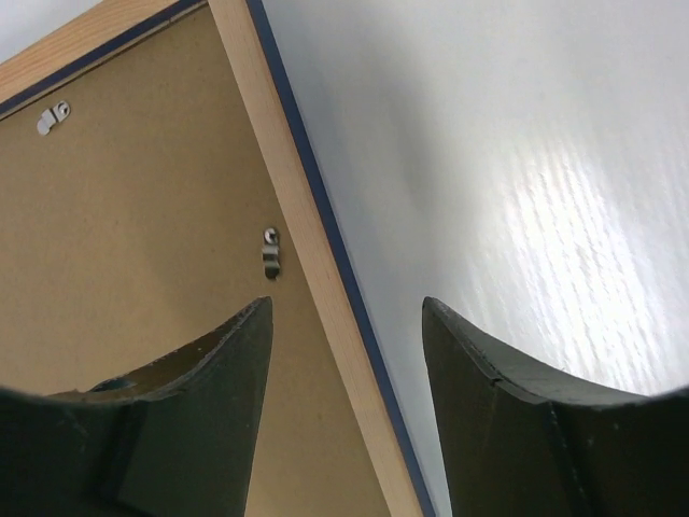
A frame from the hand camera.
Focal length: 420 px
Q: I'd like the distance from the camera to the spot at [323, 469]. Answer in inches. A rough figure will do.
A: Estimated at 8 in.
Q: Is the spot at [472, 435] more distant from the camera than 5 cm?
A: Yes.
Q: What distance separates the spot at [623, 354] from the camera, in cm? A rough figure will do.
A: That's 17 cm.
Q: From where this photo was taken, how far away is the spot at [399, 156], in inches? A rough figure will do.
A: The spot at [399, 156] sits about 7 in away.
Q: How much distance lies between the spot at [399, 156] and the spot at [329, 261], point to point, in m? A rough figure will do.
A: I'd say 0.05 m.
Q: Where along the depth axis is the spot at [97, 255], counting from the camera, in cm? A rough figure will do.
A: It's about 22 cm away.
